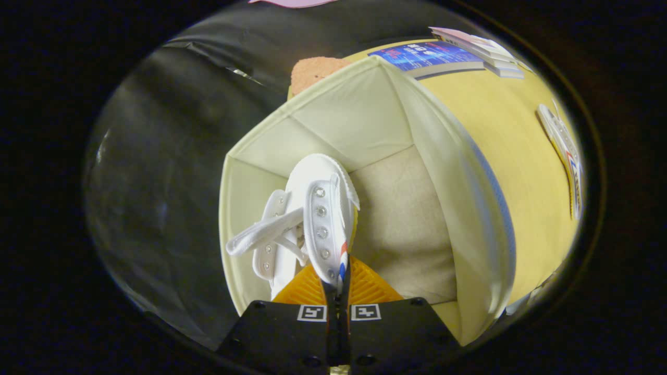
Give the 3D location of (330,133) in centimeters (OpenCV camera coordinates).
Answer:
(-0.8, -7.3, 16.6)

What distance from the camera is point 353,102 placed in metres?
0.128

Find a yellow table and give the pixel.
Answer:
[521,172]

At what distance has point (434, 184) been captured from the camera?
0.193 metres

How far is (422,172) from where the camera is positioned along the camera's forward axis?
0.211 metres

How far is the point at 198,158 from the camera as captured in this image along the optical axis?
0.970 ft

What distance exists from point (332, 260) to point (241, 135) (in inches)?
19.06

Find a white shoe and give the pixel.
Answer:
(318, 208)

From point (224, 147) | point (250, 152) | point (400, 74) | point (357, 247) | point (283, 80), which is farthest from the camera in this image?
point (283, 80)

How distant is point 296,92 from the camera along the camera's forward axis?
0.991ft

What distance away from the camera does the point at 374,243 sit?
0.751ft

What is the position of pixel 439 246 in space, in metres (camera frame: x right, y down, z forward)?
(0.127, 0.075, 0.179)

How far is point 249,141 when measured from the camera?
146mm

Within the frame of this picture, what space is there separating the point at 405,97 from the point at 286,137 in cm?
11.9

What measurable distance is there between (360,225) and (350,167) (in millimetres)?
101

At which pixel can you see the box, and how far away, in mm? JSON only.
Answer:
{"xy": [365, 104], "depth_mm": 132}

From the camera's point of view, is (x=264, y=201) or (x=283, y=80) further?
(x=283, y=80)

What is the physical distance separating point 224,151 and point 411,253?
482mm

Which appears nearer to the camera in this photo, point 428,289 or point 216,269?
point 428,289

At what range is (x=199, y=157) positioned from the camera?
29.8 cm
